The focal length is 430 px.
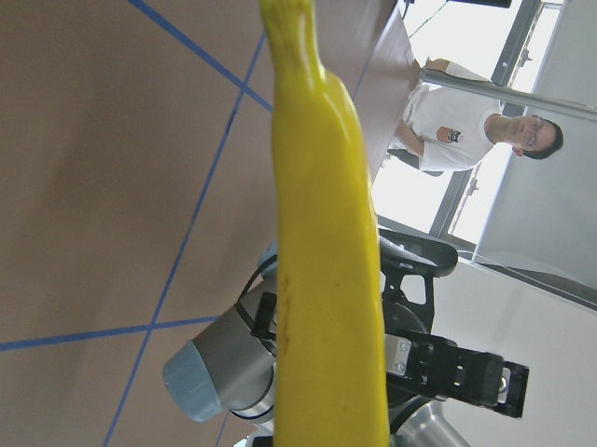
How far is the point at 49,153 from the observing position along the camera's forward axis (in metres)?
0.44

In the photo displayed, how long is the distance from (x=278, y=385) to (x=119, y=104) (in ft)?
1.48

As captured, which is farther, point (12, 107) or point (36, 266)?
point (36, 266)

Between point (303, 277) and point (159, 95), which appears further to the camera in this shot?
point (159, 95)

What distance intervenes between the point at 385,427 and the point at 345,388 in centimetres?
1.6

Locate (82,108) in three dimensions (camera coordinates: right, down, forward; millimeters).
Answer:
(-224, -121, 448)

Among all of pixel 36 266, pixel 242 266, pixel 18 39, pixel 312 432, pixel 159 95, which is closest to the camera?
pixel 312 432

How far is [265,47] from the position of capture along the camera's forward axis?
0.66 m

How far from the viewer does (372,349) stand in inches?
4.46

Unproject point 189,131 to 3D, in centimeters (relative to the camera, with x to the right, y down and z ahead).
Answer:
(-14.9, -12.8, 59.2)

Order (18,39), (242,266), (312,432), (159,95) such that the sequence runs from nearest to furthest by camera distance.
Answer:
(312,432)
(18,39)
(159,95)
(242,266)

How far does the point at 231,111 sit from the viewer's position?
2.136 ft

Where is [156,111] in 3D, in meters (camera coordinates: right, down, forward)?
(-0.174, -0.140, 0.530)

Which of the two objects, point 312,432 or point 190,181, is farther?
point 190,181

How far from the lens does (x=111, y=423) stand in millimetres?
685

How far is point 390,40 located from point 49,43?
0.84 m

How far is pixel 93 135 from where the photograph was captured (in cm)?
47.1

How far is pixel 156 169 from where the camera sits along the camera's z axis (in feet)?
1.85

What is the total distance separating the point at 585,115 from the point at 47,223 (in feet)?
4.33

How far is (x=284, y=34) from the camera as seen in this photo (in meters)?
0.12

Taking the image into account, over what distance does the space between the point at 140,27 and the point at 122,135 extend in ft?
0.39

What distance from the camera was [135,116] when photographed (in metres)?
0.51

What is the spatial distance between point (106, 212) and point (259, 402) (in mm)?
290
